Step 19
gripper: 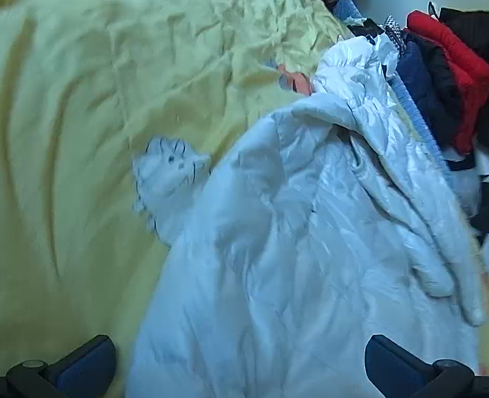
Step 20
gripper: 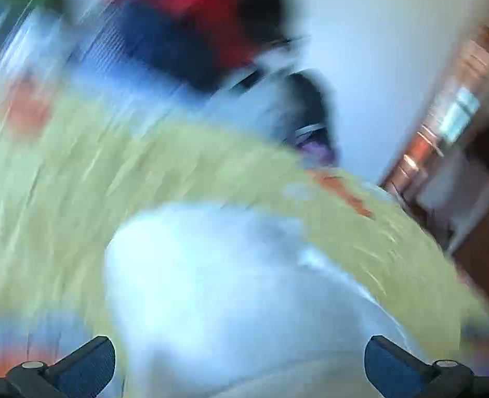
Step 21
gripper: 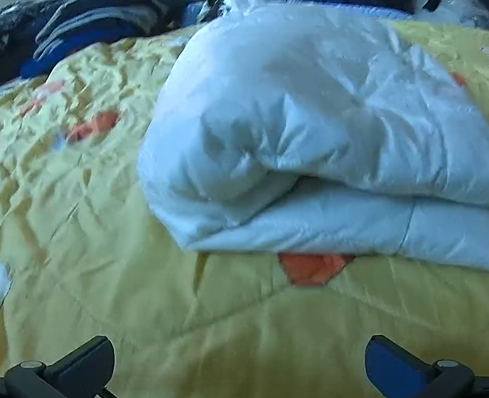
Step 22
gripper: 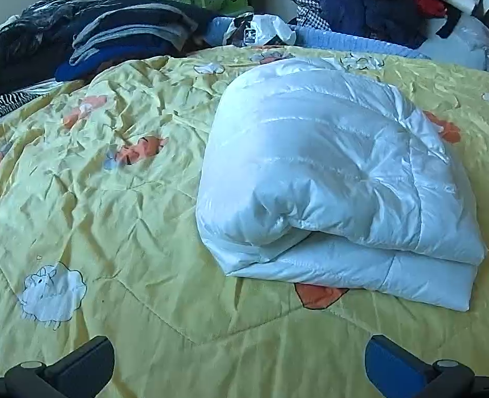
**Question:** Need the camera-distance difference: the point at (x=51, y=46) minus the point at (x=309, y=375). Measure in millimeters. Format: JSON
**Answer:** {"value_mm": 631}

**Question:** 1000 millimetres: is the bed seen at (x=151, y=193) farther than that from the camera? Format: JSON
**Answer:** {"value": false}

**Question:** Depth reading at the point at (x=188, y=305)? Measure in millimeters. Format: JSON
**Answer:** {"value_mm": 298}

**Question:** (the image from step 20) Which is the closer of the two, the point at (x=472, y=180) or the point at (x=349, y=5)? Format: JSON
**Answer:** {"value": "point at (x=349, y=5)"}

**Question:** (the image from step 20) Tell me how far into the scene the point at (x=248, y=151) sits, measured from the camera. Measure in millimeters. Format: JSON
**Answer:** {"value_mm": 721}

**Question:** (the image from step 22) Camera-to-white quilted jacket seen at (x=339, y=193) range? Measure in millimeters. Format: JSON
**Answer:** {"value_mm": 268}

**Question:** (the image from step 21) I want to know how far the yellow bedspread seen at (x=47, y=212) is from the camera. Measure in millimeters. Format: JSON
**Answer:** {"value_mm": 285}

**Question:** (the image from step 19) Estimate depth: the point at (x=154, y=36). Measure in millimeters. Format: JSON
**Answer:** {"value_mm": 249}

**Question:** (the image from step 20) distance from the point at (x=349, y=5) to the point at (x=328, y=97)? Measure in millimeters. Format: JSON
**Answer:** {"value_mm": 542}

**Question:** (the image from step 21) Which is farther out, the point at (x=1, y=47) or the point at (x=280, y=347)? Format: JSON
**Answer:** {"value": "point at (x=1, y=47)"}

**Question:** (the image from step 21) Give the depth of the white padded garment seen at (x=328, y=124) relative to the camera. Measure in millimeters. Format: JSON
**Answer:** {"value_mm": 180}

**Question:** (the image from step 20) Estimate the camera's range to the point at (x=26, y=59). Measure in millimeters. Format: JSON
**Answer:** {"value_mm": 627}

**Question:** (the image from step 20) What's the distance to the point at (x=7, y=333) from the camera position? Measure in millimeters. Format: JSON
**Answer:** {"value_mm": 207}

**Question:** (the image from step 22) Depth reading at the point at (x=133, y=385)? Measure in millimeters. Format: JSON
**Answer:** {"value_mm": 242}

